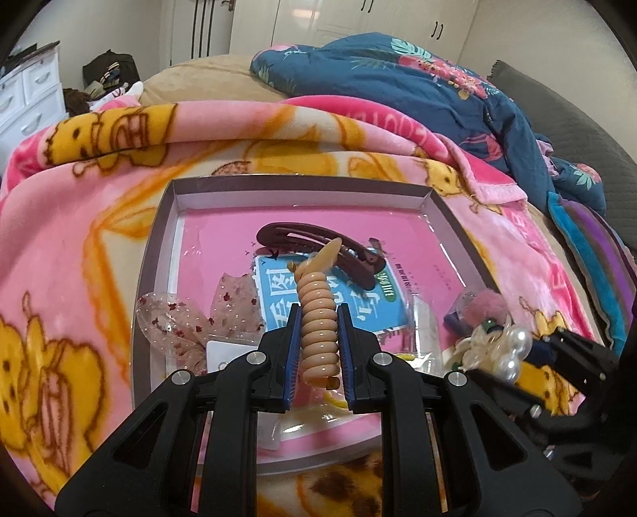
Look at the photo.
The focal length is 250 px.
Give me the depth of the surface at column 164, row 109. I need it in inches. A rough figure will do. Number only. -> 9
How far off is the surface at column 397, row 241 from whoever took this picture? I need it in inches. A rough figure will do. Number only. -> 10
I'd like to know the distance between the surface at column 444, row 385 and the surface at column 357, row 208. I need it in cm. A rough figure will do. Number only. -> 23
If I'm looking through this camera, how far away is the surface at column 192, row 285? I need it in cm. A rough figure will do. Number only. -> 18
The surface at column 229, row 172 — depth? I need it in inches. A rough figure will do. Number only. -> 11
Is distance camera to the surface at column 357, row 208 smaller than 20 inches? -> Yes
